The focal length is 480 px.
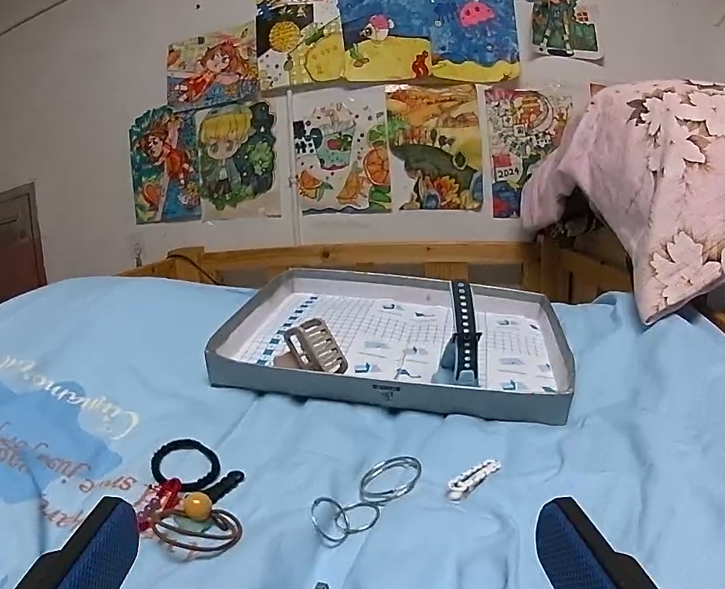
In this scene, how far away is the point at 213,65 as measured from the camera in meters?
1.31

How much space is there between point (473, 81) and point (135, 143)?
1054 mm

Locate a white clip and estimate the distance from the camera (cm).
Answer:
(474, 480), 29.9 cm

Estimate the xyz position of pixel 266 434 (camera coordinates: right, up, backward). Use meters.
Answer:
(-0.081, -0.117, -0.385)

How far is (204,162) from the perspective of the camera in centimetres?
137.8

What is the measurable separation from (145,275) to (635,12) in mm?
1648

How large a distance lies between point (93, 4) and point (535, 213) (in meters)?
1.62

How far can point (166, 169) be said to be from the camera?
4.587ft

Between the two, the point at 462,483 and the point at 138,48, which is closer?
the point at 462,483

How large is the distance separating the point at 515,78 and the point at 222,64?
2.802 feet

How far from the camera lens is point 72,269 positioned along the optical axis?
1515mm

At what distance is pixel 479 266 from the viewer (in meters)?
1.31

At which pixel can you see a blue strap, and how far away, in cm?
(462, 339), 39.5 cm

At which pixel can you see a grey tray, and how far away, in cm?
(384,396), 40.9 cm

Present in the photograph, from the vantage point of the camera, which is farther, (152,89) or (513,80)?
(152,89)

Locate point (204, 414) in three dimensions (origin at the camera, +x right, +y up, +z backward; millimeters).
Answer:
(-143, -107, -408)

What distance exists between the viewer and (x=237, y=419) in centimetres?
40.6

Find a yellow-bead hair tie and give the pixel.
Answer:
[197,505]

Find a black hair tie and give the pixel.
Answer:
(189, 460)

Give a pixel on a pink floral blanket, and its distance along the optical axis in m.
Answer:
(704, 183), 0.487 m

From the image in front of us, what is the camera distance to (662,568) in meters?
0.17

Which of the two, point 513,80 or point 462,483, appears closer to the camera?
point 462,483

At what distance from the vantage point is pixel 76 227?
58.21 inches
